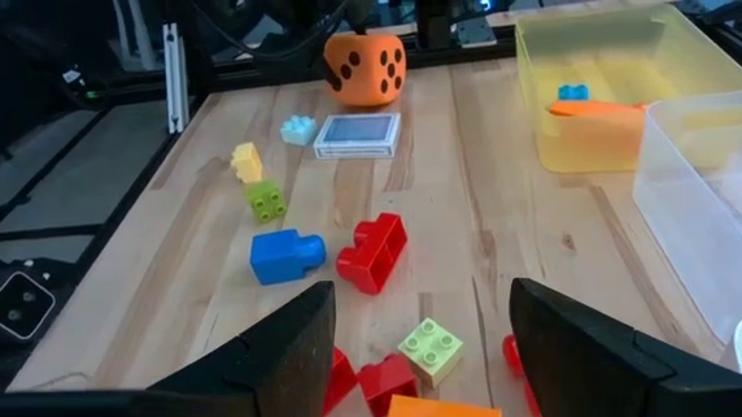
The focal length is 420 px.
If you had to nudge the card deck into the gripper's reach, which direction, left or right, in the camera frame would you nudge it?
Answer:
right
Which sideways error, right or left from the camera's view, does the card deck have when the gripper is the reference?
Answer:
left
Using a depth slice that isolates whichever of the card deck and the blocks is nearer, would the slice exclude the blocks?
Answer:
no
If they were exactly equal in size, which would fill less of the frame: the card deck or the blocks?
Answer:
the card deck
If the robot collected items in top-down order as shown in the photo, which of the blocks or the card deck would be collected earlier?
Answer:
the card deck
